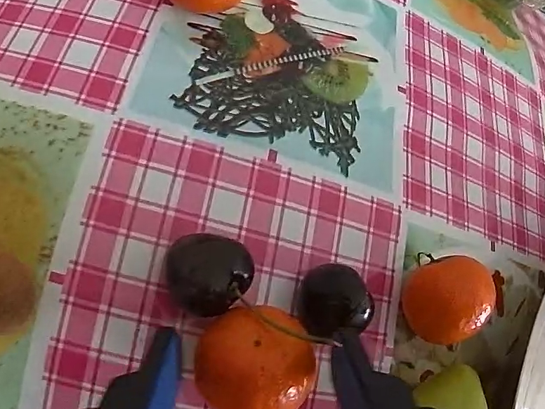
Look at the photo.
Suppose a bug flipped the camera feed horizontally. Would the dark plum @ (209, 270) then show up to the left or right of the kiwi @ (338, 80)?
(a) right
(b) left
(a)
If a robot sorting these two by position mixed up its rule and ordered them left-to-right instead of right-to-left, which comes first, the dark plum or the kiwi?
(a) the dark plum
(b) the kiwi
(a)
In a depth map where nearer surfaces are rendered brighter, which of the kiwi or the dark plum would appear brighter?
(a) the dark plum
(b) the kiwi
(a)
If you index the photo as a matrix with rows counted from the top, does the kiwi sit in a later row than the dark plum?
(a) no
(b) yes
(a)
